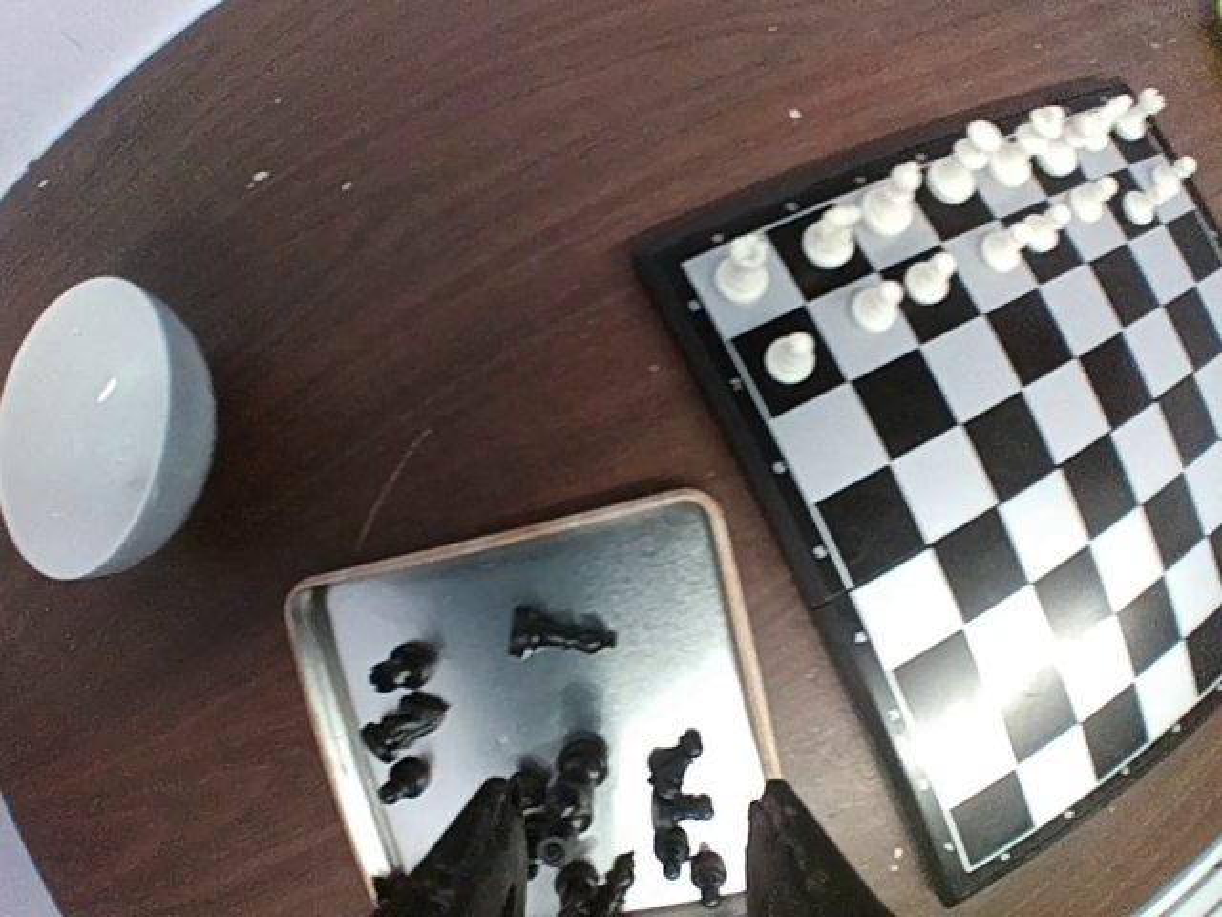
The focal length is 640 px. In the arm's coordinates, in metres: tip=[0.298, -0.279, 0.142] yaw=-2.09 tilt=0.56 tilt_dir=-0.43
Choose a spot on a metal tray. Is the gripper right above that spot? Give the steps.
Metal tray: at (646, 564)
Going straight down, the gripper lands at: (654, 673)
Offset right in the image ≈ -0.003 m
Offset up in the image ≈ 0.040 m
Image right, in the arm's axes = (cos(yaw), sin(yaw)) = (cos(-2.09), sin(-2.09)) = (-0.496, -0.868)
Image up, in the arm's axes = (-sin(yaw), cos(yaw)) = (0.868, -0.496)
Move = offset right × image right + offset up × image up = -0.003 × (-0.496, -0.868) + 0.040 × (0.868, -0.496) = (0.036, -0.017) m
Target = tip + move = (0.298, -0.279) + (0.036, -0.017) = (0.334, -0.296) m
Distance to move = √(0.036² + (-0.017)²) = 0.040 m
Lined up (within 0.02 m)? 0.040 ≥ 0.02, so no
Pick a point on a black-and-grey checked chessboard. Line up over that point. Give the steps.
Black-and-grey checked chessboard: at (986, 482)
Going straight down, the gripper lands at: (654, 673)
Offset right in the image ≈ 0.119 m
Offset up in the image ≈ 0.067 m
Image right, in the arm's axes = (cos(yaw), sin(yaw)) = (cos(-2.09), sin(-2.09)) = (-0.496, -0.868)
Image up, in the arm's axes = (-sin(yaw), cos(yaw)) = (0.868, -0.496)
Move = offset right × image right + offset up × image up = 0.119 × (-0.496, -0.868) + 0.067 × (0.868, -0.496) = (-0.001, -0.137) m
Target = tip + move = (0.298, -0.279) + (-0.001, -0.137) = (0.297, -0.416) m
Distance to move = √((-0.001)² + (-0.137)²) = 0.137 m
Lined up to begin with (within 0.02 m)? 0.137 ≥ 0.02, so no
